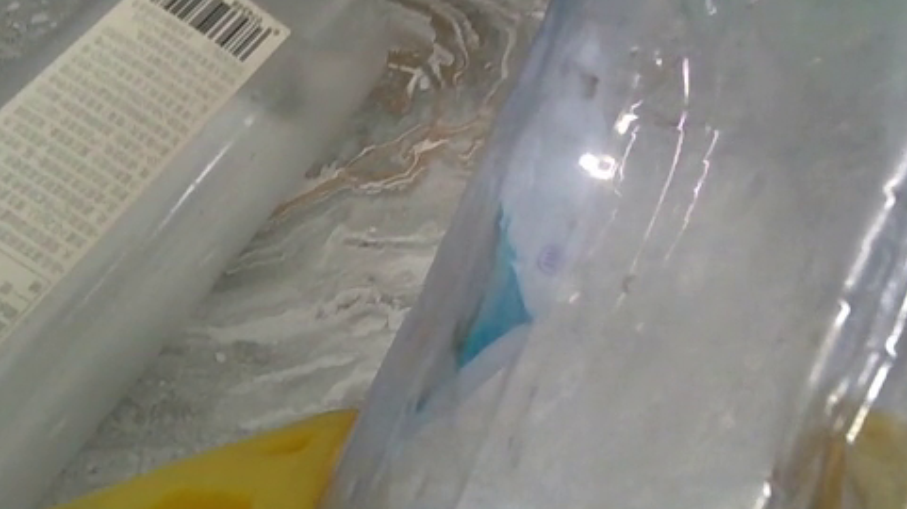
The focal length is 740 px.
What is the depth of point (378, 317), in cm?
21.2
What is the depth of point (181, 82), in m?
0.161
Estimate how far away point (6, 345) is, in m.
0.137
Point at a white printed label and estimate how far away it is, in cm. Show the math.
Location: (49, 172)
Endpoints: (6, 105), (121, 212)
Size in the image = √((121 − 6)² + (212 − 105)²) = 157 px
Physical size ≈ 3.2 cm
Depth = focal length × physical size ÷ size in the image = 740 × 3.2 ÷ 157 = 15.1 cm
